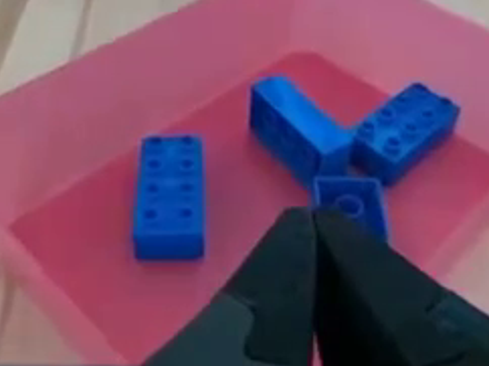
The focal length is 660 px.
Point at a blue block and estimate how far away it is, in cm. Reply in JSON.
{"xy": [168, 199], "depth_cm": 30.3}
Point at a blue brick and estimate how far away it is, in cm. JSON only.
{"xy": [308, 140], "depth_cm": 32.4}
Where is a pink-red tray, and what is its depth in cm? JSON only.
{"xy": [312, 23], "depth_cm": 41.8}
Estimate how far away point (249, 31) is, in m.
0.388
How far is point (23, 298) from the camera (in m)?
0.291
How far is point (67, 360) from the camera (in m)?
0.269
